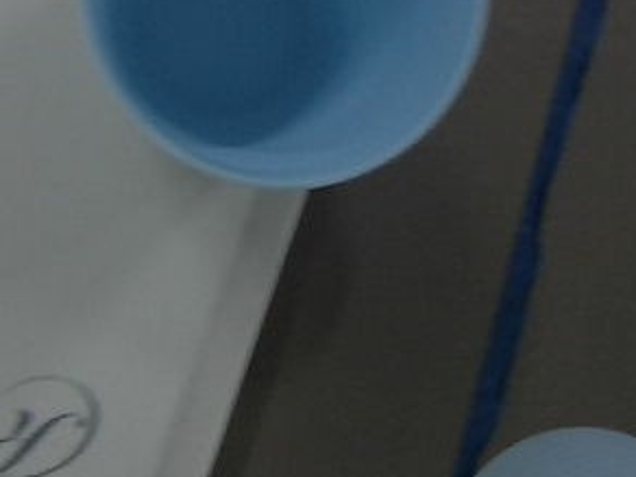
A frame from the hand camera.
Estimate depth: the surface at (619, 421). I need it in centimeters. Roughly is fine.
31 centimeters

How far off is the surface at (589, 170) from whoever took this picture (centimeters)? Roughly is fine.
29 centimeters

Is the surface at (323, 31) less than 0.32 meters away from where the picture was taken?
Yep

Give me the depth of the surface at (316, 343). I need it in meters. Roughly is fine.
0.28 meters

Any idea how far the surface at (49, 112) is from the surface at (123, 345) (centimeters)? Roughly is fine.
6 centimeters

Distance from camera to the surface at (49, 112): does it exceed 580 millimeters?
Nope

